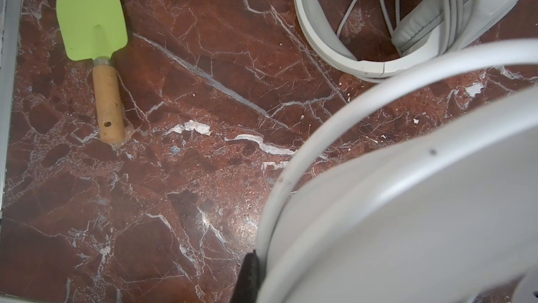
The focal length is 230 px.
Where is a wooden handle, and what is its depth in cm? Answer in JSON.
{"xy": [104, 74], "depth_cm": 25.1}
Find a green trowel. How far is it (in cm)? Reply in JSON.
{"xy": [88, 5], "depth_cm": 26.1}
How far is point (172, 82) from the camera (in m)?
0.274
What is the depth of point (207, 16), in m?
0.270
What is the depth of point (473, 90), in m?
0.278
